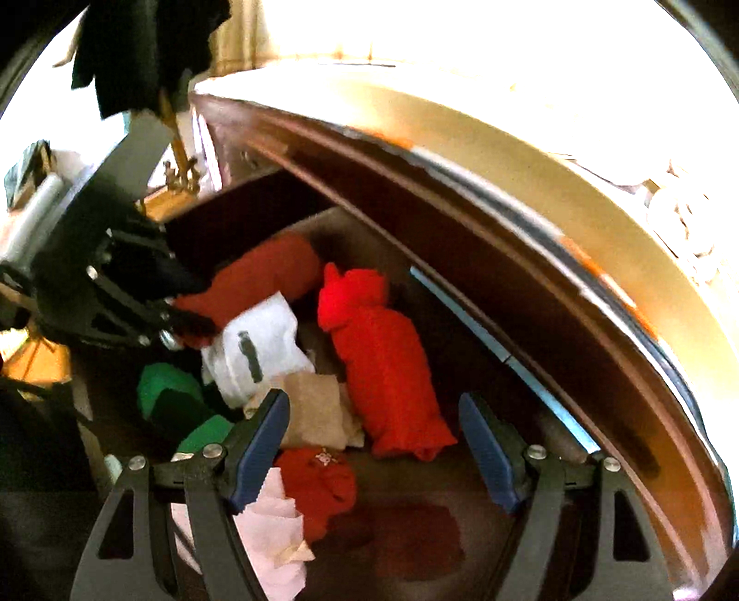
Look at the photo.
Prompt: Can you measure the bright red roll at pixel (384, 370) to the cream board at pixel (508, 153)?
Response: Measured point to point, the bright red roll at pixel (384, 370) and the cream board at pixel (508, 153) are 5.4 inches apart.

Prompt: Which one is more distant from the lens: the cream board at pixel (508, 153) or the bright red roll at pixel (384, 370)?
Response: Between the cream board at pixel (508, 153) and the bright red roll at pixel (384, 370), the object deeper in the scene is the bright red roll.

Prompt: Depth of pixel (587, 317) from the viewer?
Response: Pixel (587, 317) lies at roughly 2.9 inches from the camera.

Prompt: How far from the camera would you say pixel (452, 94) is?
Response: The depth at pixel (452, 94) is 8.6 inches.

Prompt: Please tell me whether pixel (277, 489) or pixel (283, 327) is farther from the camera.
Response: For pixel (277, 489) versus pixel (283, 327), the deeper object is pixel (283, 327).

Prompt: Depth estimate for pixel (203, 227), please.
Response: The image puts pixel (203, 227) at a depth of 8.7 inches.

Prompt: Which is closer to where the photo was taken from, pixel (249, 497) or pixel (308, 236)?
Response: In this photo, of pixel (249, 497) and pixel (308, 236), the one closer to the camera is pixel (249, 497).

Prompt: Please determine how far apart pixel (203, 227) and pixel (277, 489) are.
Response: A straight line from pixel (203, 227) to pixel (277, 489) would be 8.9 inches long.

